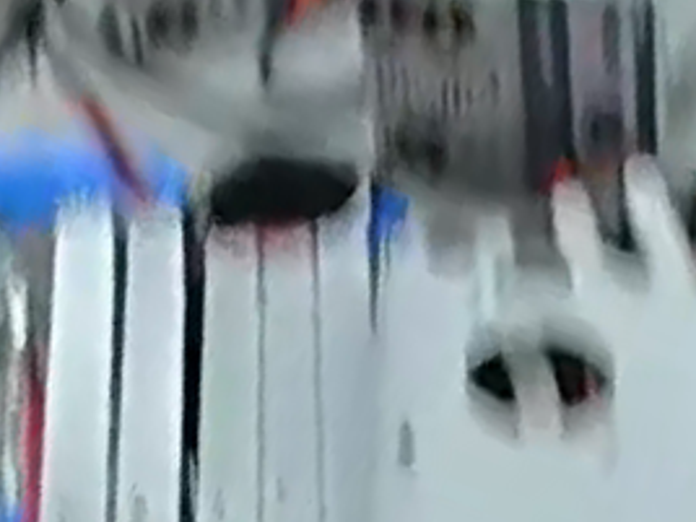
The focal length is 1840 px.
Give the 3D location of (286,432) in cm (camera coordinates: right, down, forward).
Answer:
(-2.0, 5.8, 63.9)

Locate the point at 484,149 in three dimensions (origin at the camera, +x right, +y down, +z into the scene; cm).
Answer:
(7.4, -6.1, 99.8)

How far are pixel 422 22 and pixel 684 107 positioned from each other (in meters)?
0.15

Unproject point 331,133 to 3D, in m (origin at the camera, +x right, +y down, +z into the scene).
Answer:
(-0.010, -0.078, 1.141)

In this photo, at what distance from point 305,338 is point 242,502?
85 mm

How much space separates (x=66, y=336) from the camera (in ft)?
2.12

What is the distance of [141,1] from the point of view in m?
1.14

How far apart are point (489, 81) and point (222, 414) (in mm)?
375

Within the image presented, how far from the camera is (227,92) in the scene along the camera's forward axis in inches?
45.49

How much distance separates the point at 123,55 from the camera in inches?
45.69

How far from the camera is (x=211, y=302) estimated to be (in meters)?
0.70

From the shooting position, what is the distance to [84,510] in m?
0.60

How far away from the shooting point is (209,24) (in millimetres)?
1157

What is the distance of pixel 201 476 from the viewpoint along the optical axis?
622 mm

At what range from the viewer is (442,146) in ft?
3.33

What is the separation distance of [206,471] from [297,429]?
1.39 inches

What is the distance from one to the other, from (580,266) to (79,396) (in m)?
0.20
